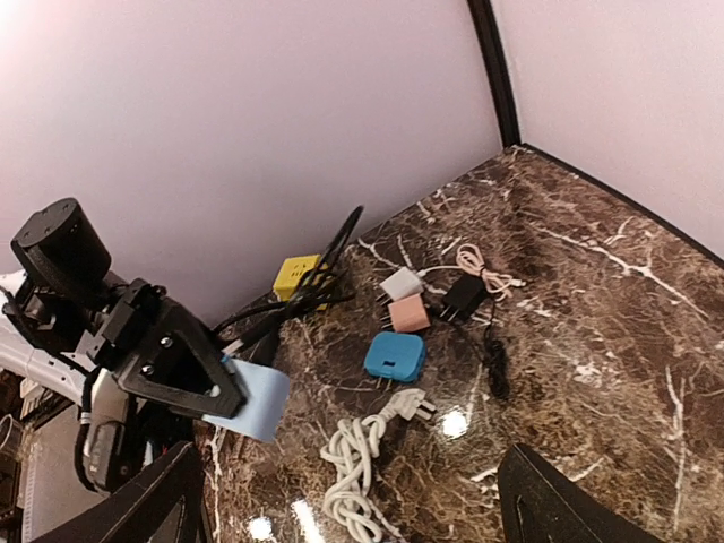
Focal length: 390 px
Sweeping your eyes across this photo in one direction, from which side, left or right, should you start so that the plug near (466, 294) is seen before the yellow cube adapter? right
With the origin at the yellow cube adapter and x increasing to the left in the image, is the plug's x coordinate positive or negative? negative
